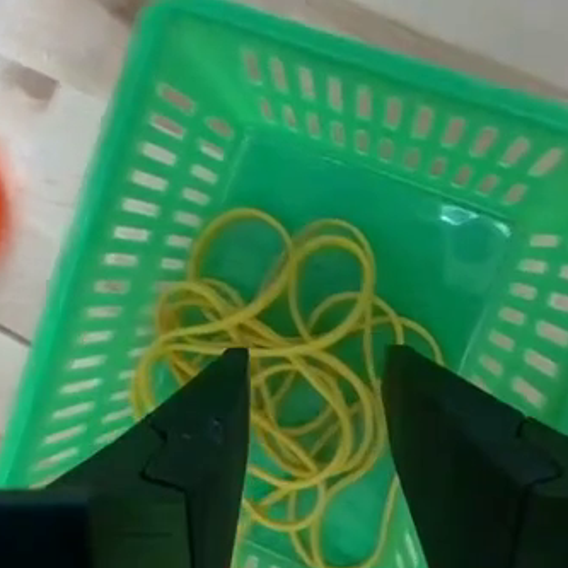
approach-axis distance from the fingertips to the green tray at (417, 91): 2.2 cm
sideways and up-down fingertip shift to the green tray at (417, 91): 1.8 cm to the right and 5.3 cm up
